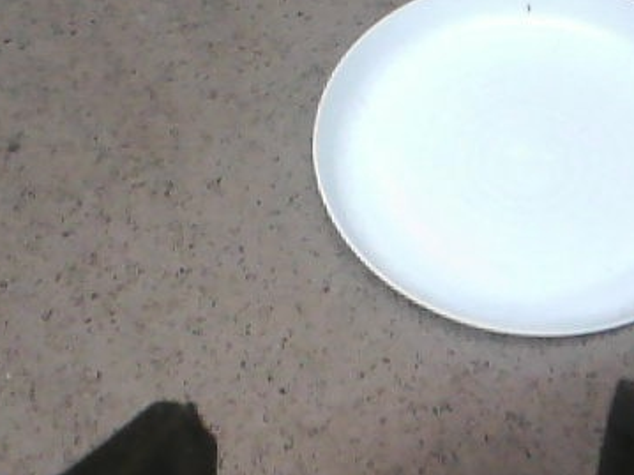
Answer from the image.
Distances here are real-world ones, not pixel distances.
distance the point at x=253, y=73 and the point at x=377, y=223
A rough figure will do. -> The point at x=253, y=73 and the point at x=377, y=223 are 101 mm apart.
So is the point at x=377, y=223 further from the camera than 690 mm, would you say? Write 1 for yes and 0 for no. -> 0
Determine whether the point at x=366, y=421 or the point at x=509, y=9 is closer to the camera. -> Comparing the point at x=366, y=421 with the point at x=509, y=9, the nearer to the camera is the point at x=366, y=421.
